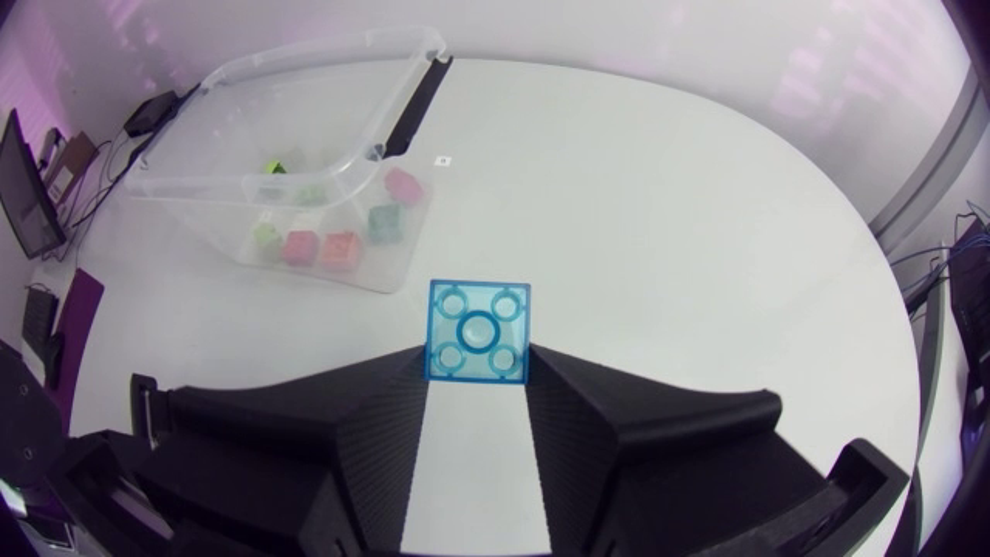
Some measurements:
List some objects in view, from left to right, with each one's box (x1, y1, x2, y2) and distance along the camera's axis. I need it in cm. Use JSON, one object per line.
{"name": "clear plastic container", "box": [124, 28, 446, 292], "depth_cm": 38.3}
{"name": "green block", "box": [252, 223, 282, 248], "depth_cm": 25.7}
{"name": "pink block", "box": [282, 231, 319, 266], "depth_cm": 27.3}
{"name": "green block", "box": [295, 186, 326, 206], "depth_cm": 15.7}

